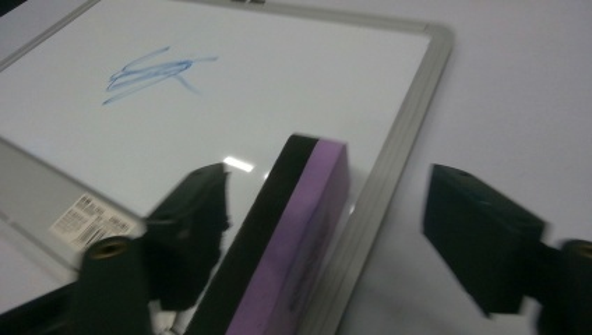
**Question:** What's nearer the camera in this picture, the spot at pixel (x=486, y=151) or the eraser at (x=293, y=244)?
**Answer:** the eraser at (x=293, y=244)

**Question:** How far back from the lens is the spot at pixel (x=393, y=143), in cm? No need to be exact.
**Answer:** Depth: 20 cm.

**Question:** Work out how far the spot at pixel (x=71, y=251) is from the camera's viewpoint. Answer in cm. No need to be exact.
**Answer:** I'd say 19 cm.

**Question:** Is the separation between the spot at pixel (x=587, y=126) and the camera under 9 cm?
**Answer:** no

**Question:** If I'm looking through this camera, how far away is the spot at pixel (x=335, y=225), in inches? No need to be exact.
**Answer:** That's 7 in.

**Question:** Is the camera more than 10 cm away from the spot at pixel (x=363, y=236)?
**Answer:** yes

